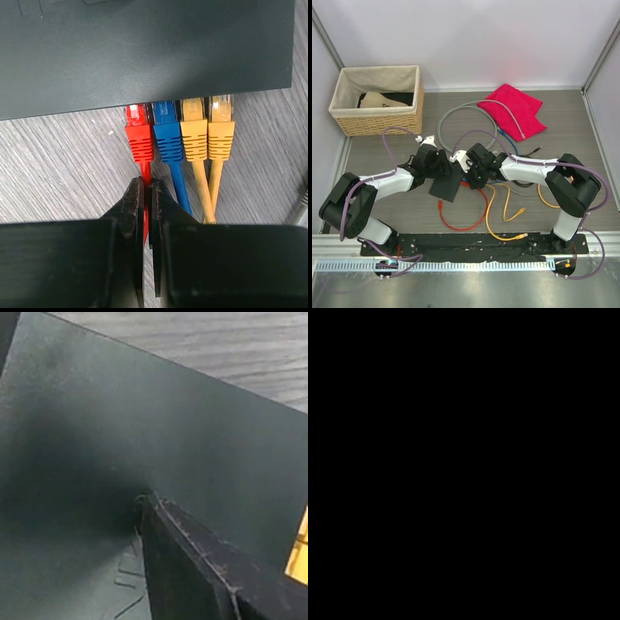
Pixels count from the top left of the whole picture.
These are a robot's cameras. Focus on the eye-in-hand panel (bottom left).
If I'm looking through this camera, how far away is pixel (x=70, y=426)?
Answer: 138 mm from the camera.
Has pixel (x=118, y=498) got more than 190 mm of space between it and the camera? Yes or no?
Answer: no
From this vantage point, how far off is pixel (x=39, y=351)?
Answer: 130 mm.
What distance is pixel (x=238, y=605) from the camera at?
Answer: The camera is 86 mm from pixel (x=238, y=605).
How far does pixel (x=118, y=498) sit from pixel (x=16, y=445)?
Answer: ~30 mm
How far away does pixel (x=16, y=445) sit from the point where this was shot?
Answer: 132 mm.
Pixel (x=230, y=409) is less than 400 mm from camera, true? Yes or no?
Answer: yes
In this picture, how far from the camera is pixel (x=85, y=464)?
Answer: Estimated at 142 mm.
